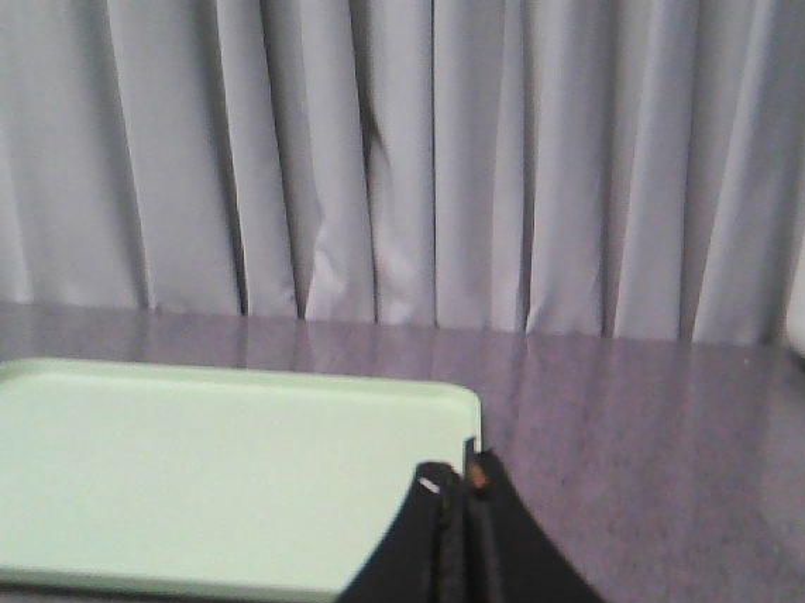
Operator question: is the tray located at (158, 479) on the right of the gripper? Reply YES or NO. NO
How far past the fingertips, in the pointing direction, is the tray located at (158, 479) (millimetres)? 245
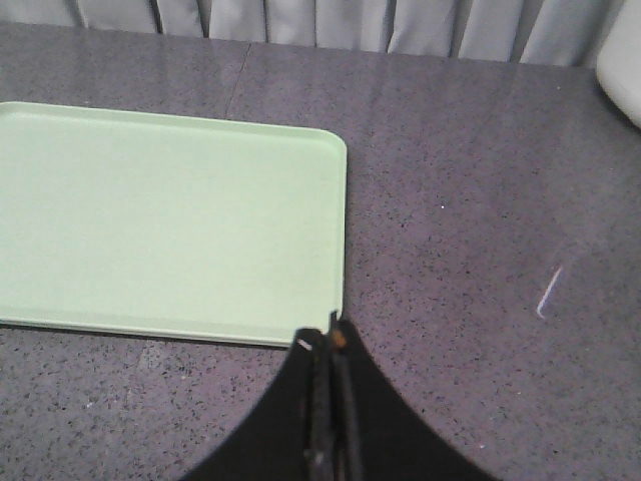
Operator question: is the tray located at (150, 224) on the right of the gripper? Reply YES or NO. NO
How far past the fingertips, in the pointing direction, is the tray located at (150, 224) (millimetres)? 286
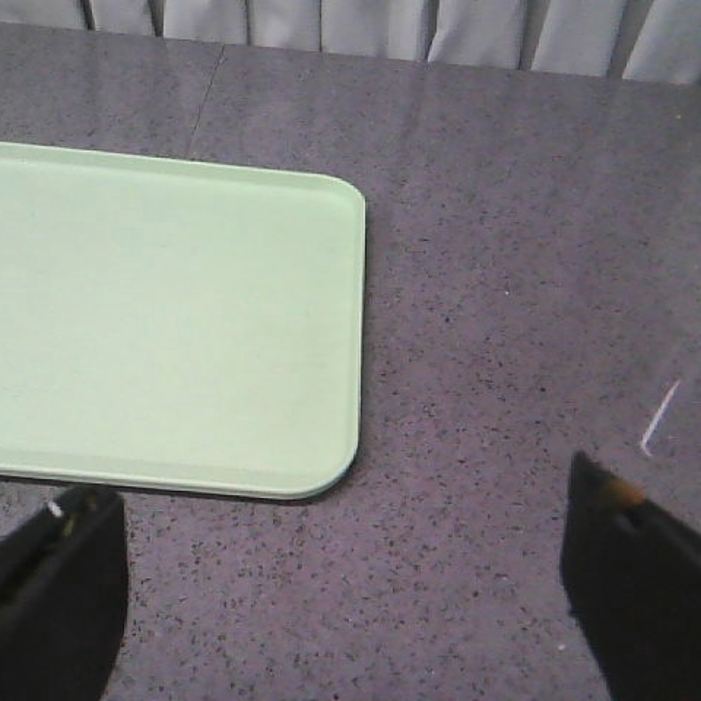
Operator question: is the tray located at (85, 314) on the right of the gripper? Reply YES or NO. NO
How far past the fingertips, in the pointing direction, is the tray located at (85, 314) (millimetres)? 284
